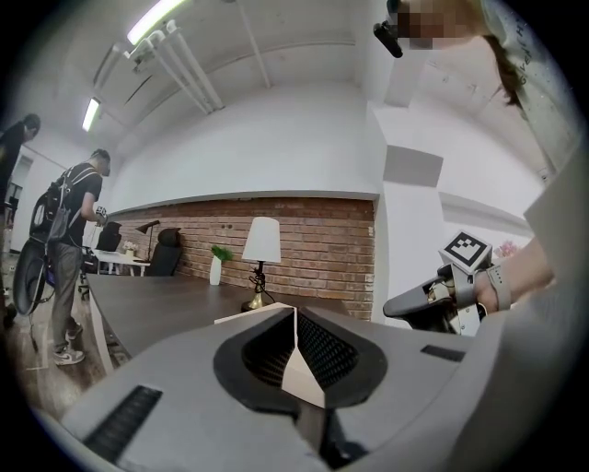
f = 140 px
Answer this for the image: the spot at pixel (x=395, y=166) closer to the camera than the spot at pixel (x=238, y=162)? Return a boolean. true
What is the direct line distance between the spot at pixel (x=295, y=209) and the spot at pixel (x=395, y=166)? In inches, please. 28.7 inches
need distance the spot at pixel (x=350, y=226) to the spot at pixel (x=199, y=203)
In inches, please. 55.6 inches
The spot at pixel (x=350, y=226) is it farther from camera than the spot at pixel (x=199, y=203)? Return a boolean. false
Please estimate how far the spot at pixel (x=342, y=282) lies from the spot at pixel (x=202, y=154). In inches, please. 71.1 inches
